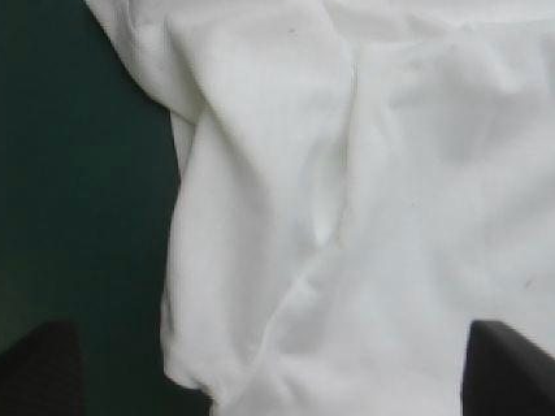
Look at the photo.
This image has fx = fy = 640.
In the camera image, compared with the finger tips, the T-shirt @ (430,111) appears higher.
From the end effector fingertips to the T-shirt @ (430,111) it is 19.7cm.
